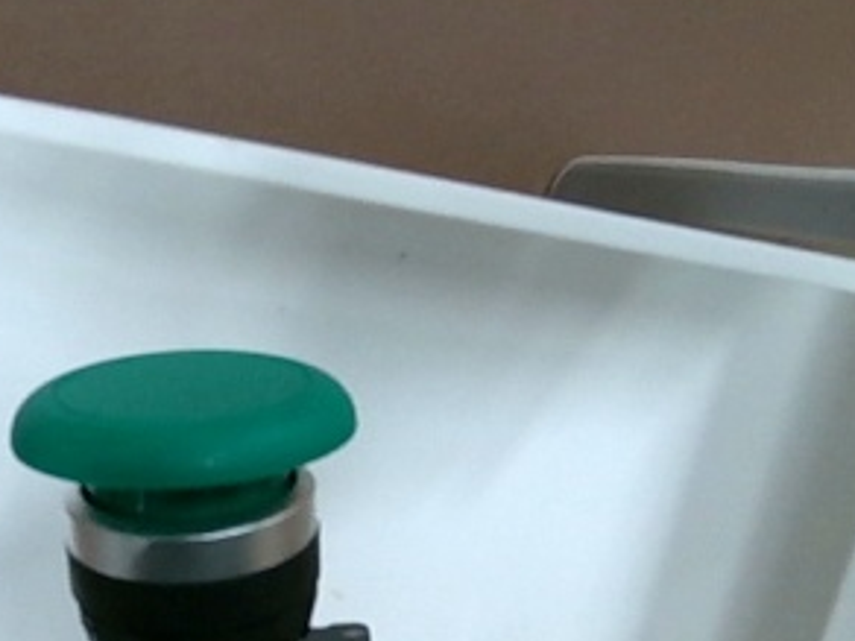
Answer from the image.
The physical width of the green-capped button comes out to 1.4 inches.
The camera's distance to the green-capped button comes out to 4.6 inches.
